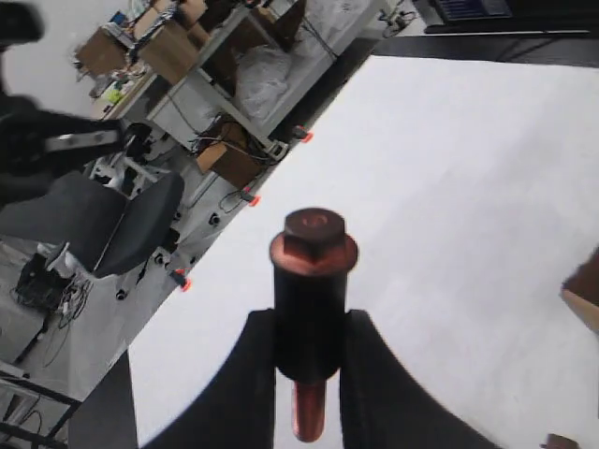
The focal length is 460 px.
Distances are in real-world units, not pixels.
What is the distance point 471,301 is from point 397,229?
0.120m

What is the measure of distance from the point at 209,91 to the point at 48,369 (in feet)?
6.698

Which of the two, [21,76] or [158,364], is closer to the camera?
[158,364]

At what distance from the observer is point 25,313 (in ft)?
11.014

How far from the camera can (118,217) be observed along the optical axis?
2290 millimetres

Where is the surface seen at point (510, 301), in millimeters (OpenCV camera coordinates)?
(148, 70, 332)

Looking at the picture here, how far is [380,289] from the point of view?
42.3cm

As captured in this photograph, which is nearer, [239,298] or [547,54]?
[547,54]

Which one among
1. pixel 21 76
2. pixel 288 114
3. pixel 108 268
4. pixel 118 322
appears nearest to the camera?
pixel 108 268

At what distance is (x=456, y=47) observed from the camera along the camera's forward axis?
0.613 m

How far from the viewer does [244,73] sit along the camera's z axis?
283.9 centimetres

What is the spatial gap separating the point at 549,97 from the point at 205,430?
0.454 meters

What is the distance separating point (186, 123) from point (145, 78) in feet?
1.150

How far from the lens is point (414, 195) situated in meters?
0.472

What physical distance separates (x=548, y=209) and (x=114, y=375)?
2.068ft

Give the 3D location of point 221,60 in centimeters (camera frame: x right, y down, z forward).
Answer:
(-53.4, -92.5, 294.1)

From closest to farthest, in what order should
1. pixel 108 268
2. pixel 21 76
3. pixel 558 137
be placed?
pixel 558 137 < pixel 108 268 < pixel 21 76

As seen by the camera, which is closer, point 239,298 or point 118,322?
point 239,298

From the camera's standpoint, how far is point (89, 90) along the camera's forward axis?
13.944 feet

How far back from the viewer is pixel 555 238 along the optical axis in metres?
0.337

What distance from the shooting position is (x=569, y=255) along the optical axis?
32.2 cm

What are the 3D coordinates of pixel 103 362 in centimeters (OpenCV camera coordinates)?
(-105.9, 83.0, 242.9)

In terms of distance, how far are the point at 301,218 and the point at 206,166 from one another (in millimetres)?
2445
